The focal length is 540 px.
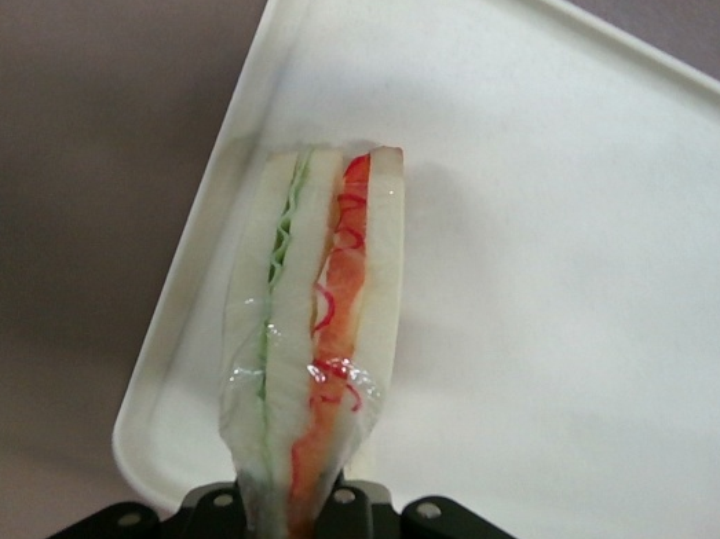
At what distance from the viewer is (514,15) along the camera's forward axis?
0.181 meters

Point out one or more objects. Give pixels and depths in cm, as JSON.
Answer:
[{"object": "sandwich", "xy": [317, 316], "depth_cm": 14.8}]

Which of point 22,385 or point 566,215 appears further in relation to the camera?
point 22,385

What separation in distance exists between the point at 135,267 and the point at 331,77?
11.7cm

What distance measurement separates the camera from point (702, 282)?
20.4 cm

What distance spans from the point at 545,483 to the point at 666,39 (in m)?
0.189

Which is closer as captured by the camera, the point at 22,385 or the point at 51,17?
the point at 51,17

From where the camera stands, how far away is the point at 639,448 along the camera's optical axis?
231mm

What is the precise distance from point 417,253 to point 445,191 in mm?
27

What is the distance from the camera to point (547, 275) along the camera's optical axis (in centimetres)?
21.0

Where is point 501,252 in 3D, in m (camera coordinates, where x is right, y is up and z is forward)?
(0.056, 0.007, 0.209)

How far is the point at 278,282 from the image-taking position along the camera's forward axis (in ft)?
0.512

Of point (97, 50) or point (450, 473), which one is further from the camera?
point (450, 473)

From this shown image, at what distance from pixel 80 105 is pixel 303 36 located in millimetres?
95

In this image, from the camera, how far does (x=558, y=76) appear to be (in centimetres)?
18.6

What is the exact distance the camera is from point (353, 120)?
19.8 cm

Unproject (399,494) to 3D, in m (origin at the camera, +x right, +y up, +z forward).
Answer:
(0.019, -0.106, 0.253)

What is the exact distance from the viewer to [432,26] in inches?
7.29
